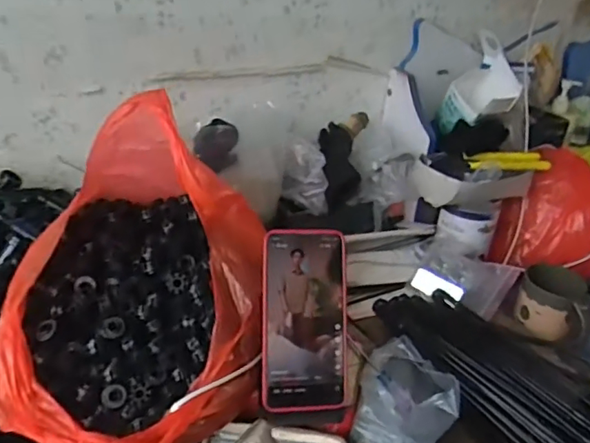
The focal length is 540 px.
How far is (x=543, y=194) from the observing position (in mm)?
831

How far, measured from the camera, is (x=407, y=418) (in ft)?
1.63

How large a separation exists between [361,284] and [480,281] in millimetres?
169

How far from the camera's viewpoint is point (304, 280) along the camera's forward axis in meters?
0.51

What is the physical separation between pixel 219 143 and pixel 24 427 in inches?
14.32

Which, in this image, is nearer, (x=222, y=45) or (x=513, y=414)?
(x=513, y=414)

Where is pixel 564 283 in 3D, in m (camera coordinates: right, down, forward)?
(0.378, 0.087, 0.720)

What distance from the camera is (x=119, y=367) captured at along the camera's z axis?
467mm

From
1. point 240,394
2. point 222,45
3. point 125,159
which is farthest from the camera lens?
point 222,45

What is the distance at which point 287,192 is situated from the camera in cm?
78.1

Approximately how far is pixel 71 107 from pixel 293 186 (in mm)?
302

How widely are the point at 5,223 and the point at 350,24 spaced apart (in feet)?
1.76

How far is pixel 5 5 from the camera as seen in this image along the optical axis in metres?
0.63

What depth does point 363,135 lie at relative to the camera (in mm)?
827

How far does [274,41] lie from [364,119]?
181 mm

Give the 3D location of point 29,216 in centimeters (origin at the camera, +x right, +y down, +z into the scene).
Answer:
(-29.5, -0.6, 63.2)

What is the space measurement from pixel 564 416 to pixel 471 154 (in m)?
0.44

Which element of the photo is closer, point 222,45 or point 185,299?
point 185,299

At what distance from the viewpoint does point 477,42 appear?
0.91 metres

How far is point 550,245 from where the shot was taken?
82.1cm

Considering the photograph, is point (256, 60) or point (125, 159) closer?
point (125, 159)

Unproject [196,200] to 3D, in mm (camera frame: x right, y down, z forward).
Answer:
(-91, -20, 514)

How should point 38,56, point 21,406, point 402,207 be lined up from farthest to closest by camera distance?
point 402,207 > point 38,56 > point 21,406
